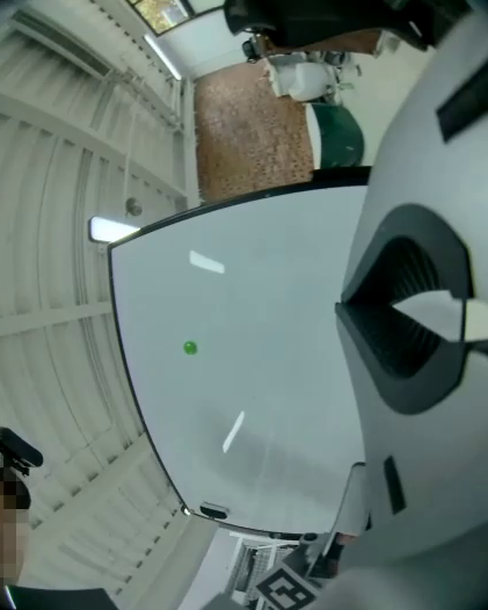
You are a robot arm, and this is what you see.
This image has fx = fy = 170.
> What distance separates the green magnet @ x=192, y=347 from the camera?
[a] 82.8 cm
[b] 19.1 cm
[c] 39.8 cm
c
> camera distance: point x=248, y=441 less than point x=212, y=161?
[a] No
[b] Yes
b
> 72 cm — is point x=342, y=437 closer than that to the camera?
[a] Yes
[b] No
a
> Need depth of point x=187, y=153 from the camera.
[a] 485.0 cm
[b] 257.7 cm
b
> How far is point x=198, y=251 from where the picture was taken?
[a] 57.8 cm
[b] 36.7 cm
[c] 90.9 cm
b
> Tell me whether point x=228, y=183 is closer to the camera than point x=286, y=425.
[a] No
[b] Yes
a
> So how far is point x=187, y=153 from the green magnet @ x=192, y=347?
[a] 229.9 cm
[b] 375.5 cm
b
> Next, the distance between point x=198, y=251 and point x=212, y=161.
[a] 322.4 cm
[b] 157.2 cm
a
